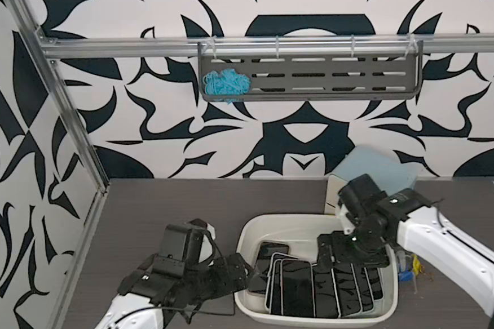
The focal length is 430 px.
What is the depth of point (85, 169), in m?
1.19
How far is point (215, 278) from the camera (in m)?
0.74
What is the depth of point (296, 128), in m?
1.14
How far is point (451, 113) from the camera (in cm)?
110.8
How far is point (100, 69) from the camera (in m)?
1.00
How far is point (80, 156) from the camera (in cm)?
116.0
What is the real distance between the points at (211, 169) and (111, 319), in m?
0.76
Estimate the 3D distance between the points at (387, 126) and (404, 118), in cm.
4.7
